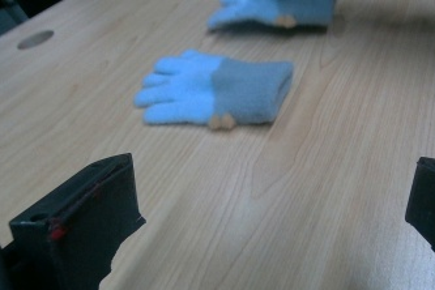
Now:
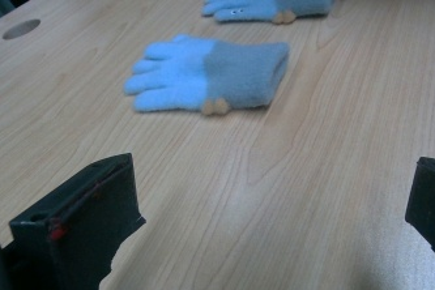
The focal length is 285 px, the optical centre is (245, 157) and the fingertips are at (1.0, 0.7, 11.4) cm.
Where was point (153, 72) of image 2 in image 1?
[162, 86]
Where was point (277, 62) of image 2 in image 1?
[282, 80]
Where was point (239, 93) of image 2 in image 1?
[245, 109]
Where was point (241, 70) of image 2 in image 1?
[247, 87]
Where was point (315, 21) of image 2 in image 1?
[318, 40]
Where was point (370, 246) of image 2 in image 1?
[367, 260]
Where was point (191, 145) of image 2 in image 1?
[198, 158]
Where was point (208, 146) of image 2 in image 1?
[214, 160]
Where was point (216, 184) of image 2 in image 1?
[221, 197]
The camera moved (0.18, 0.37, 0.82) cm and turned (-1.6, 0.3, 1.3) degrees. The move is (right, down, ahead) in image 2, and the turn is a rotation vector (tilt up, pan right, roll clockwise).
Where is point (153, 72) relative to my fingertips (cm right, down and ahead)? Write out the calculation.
Same point in image 1: (162, 86)
Lens distortion: small
Corrected for the turn = (162, 86) rotated by (1.6, -0.3, -1.3) degrees = (158, 79)
Shift in y = 79 - 72 = 7 px, too small to triangulate
Depth by eye: about 22.2 cm
Right of the camera = (x - centre x) * depth / focal length = (153 - 245) * 22.2 / 285 = -7.2 cm
Down from the camera = (y - centre y) * depth / focal length = (72 - 157) * 22.2 / 285 = -6.6 cm
From the fingertips = (right, down, depth) - fingertips = (-7.2, -6.6, 22.2) - (1.0, 0.7, 11.4) = (-8.2, -7.3, 10.8) cm
Would closing now pinch that exact spot? no
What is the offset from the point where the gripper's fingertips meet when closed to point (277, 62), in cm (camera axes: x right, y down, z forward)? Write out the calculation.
Same point in image 1: (282, 80)
Lens distortion: small
Corrected for the turn = (282, 80) rotated by (1.6, -0.3, -1.3) degrees = (279, 71)
Shift in y = 71 - 62 = 9 px, too small to triangulate
Depth by eye: about 19.1 cm
Right of the camera = (x - centre x) * depth / focal length = (277 - 245) * 19.1 / 285 = 2.1 cm
Down from the camera = (y - centre y) * depth / focal length = (62 - 157) * 19.1 / 285 = -6.4 cm
From the fingertips = (right, down, depth) - fingertips = (2.1, -6.4, 19.1) - (1.0, 0.7, 11.4) = (1.1, -7.1, 7.7) cm
Would closing now pinch that exact spot? no
